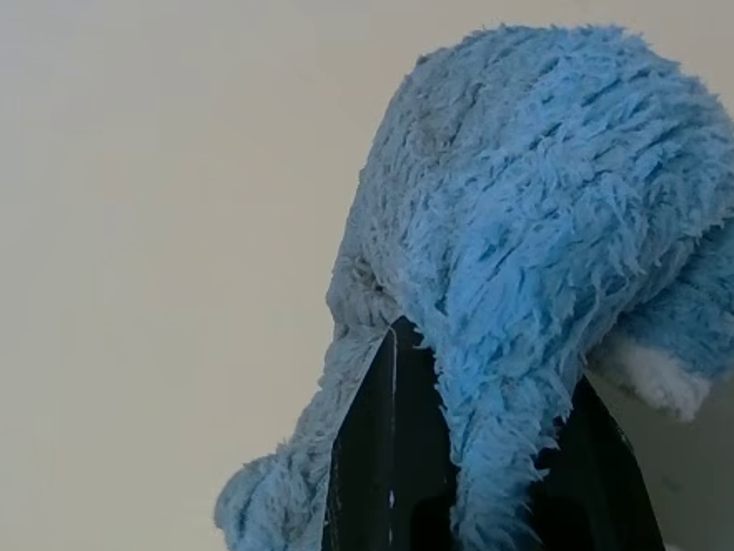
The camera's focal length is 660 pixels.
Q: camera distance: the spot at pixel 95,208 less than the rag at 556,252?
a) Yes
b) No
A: b
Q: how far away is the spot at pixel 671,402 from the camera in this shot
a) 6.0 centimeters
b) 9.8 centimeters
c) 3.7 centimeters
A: b
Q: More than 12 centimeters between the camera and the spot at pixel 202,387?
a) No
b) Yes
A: b
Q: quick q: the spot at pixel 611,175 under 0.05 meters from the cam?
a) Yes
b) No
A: b
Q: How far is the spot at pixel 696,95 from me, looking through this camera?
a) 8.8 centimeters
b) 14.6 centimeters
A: a
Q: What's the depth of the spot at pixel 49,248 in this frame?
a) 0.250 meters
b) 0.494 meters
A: a
